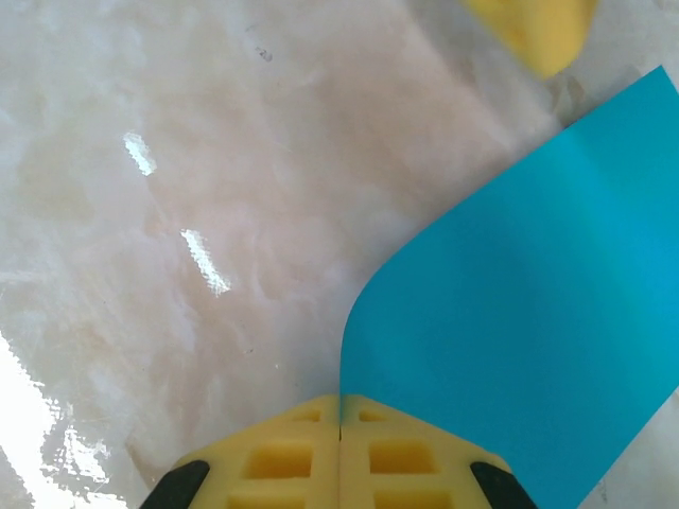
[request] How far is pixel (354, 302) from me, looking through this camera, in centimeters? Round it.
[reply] roughly 13 centimeters
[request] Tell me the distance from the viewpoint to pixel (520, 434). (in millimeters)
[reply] roughly 132 millimeters
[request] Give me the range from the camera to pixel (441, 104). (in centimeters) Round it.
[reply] roughly 15 centimeters
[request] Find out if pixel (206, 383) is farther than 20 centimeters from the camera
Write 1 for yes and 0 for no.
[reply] 0
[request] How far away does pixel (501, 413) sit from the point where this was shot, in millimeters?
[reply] roughly 132 millimeters
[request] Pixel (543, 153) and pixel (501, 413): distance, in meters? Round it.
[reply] roughly 0.09 meters
